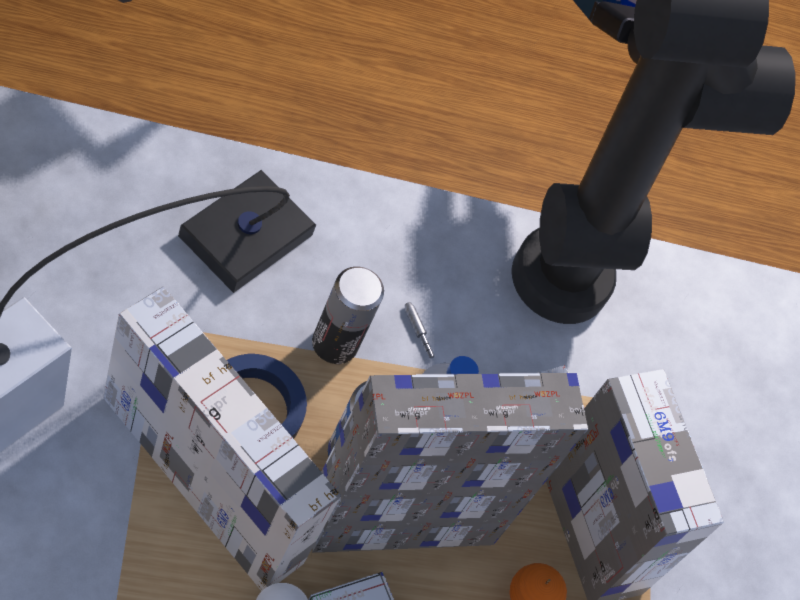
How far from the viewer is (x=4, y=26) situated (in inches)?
111.86

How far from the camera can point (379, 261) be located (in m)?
1.86

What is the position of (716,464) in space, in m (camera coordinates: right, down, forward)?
(0.362, 0.188, 1.837)

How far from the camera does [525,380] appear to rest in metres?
1.47

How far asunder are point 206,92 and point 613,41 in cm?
83.3

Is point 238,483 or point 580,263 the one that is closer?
point 238,483

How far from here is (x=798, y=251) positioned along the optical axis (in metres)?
3.02

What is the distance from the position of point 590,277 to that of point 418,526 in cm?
38.1

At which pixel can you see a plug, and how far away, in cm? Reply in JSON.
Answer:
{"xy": [418, 327], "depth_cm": 181.7}

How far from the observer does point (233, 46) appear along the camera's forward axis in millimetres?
2940

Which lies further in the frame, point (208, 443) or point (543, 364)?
point (543, 364)

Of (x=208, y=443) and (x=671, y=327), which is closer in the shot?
(x=208, y=443)

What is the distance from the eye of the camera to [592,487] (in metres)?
1.67

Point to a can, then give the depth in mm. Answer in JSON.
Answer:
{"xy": [347, 315], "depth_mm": 1683}

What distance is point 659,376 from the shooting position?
1.61 meters

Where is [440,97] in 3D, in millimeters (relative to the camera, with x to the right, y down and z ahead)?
(76, -378, 2998)

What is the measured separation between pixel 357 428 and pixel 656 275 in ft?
1.97

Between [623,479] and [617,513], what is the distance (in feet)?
0.14

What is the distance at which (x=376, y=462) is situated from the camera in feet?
4.82
